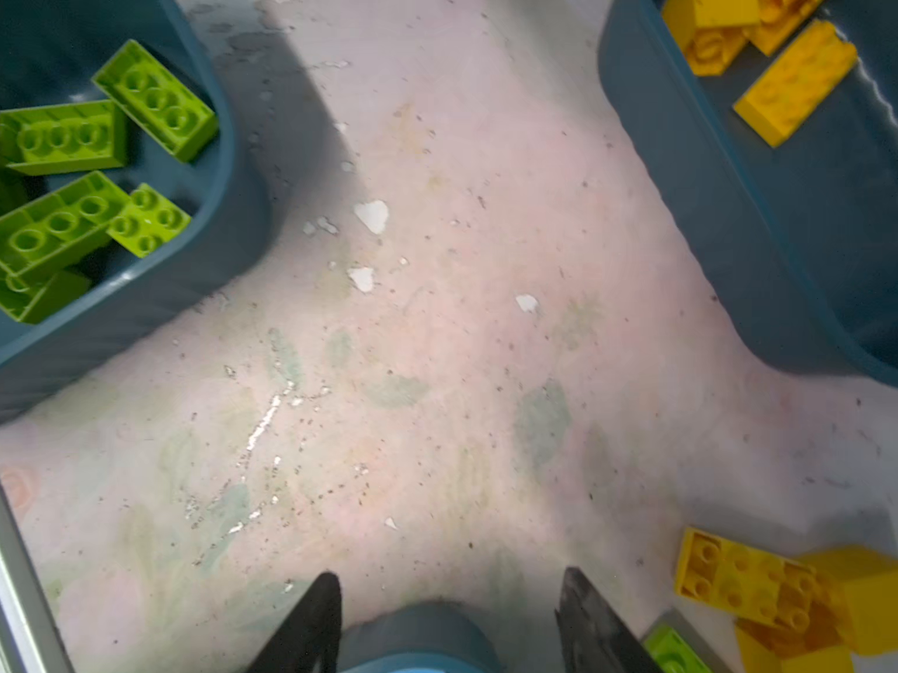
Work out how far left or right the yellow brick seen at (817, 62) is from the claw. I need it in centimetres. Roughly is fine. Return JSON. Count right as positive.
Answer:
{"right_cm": 21}
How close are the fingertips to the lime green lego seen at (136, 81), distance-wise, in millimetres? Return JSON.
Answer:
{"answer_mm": 295}
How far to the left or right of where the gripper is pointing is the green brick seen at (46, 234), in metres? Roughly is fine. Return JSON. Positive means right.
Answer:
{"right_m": -0.20}
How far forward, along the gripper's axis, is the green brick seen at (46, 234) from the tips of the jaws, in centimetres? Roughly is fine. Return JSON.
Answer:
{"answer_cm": 15}
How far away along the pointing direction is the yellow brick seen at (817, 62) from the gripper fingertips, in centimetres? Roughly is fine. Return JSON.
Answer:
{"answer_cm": 20}
